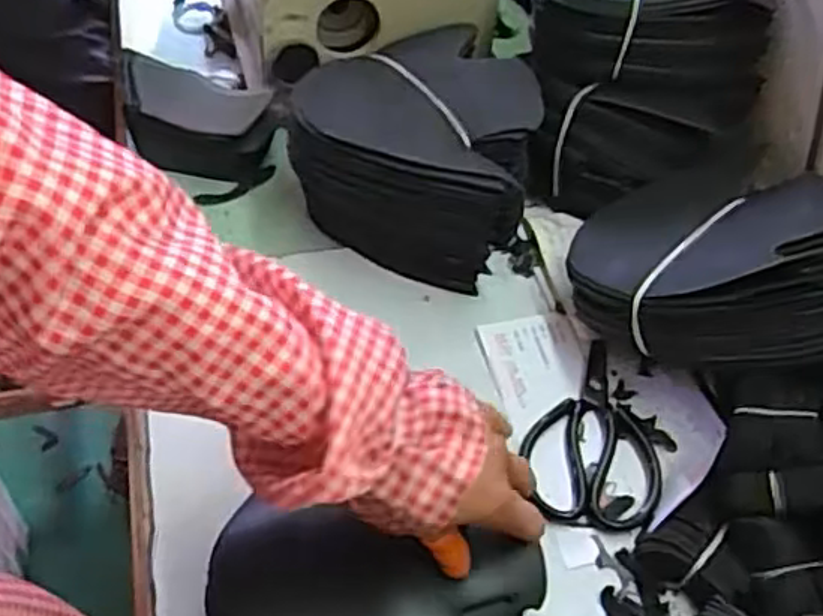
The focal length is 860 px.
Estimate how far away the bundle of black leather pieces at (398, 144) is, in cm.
73.4
